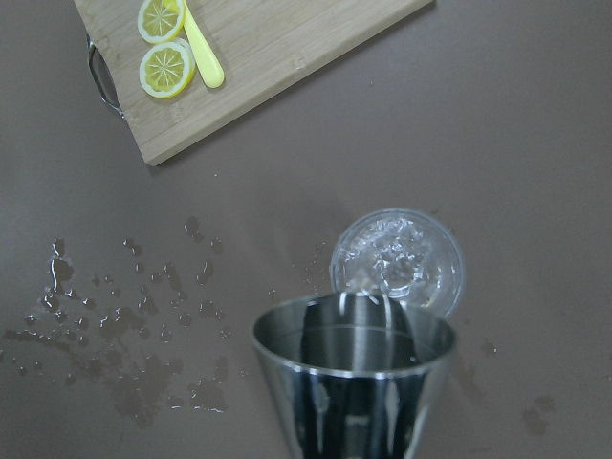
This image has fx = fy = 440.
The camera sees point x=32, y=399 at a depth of 480 millimetres.
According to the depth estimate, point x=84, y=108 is 499 millimetres from the camera.
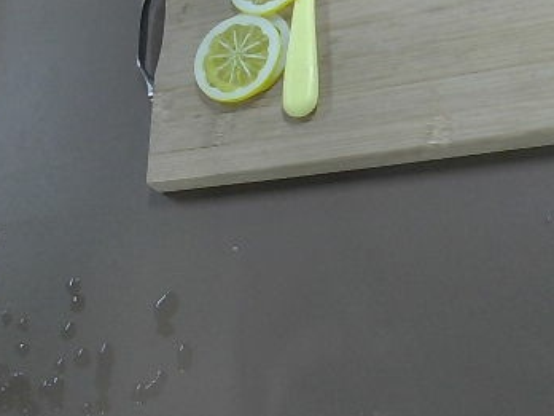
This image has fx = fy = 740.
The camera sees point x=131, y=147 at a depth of 507 millimetres.
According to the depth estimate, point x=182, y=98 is 483 millimetres from the camera.
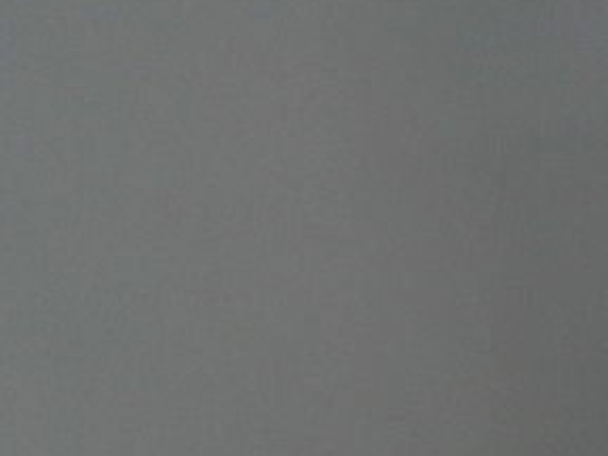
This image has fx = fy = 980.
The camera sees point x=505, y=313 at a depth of 406 millimetres.
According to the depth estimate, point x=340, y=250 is 415 millimetres from the camera.
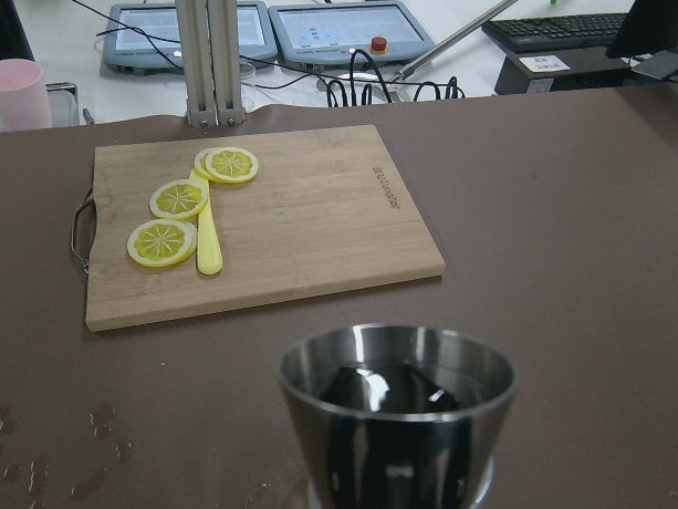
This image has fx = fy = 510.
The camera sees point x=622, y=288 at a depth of 527 millimetres.
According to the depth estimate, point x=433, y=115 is 705 millimetres from the camera.
